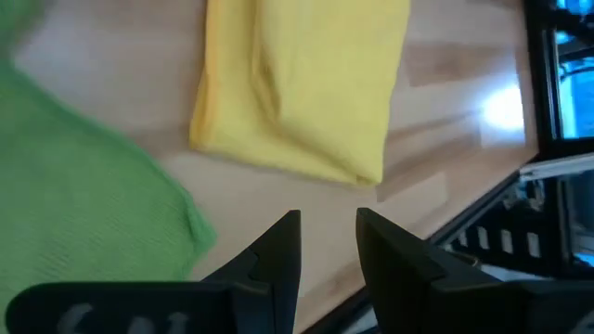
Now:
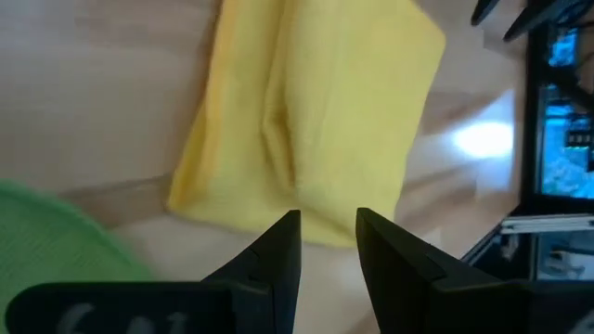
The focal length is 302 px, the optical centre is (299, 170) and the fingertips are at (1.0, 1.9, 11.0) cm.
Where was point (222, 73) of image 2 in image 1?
[215, 44]
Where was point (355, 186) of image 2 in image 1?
[339, 126]
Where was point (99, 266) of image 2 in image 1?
[153, 190]
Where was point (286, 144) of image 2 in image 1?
[271, 92]
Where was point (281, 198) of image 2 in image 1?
[274, 136]
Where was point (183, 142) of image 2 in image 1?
[193, 95]
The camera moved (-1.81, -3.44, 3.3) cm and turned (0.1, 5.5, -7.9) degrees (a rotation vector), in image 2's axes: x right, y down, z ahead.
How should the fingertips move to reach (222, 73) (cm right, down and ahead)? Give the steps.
In image 1: (215, 44)
Lens distortion: small
Without the rotation = (215, 44) rotated by (-0.1, -5.5, 7.9) degrees = (202, 28)
Disparity in y = 28 − 73 = -45 px
Pixels from centre = 28 − 170 = -142 px
Depth = (focal length × move down − pixels from centre × move ahead) ÷ disparity = (302 × (-3.44) − (-142) × 3.3) ÷ (-45) = (-1038.88 − (-468.6)) ÷ (-45) = -570.28 ÷ (-45) = 12.7 cm
Right of the camera = (x − centre x) × depth ÷ focal length = (222 − 299) × 12.7 ÷ 302 = -3.2 cm
Down from the camera = (y − centre y) × depth ÷ focal length = (73 − 170) × 12.7 ÷ 302 = -4.1 cm
Offset = (right, down, depth) − fingertips = (-3.2, -4.1, 12.7) − (1.0, 1.9, 11.0) = (-4.2, -6.0, 1.7) cm
Between the fingers? no
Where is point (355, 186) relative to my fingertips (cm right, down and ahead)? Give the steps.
In image 1: (339, 126)
Lens distortion: small
Without the rotation = (339, 126) rotated by (-0.1, -5.5, 7.9) degrees = (315, 131)
Disparity in y = 131 − 186 = -55 px
Pixels from centre = 131 − 170 = -39 px
Depth = (focal length × move down − pixels from centre × move ahead) ÷ disparity = (302 × (-3.44) − (-39) × 3.3) ÷ (-55) = (-1038.88 − (-128.7)) ÷ (-55) = -910.18 ÷ (-55) = 16.5 cm
Right of the camera = (x − centre x) × depth ÷ focal length = (355 − 299) × 16.5 ÷ 302 = 3.1 cm
Down from the camera = (y − centre y) × depth ÷ focal length = (186 − 170) × 16.5 ÷ 302 = 0.9 cm
Offset = (right, down, depth) − fingertips = (3.1, 0.9, 16.5) − (1.0, 1.9, 11.0) = (2.1, -1.0, 5.5) cm
Between the fingers? no
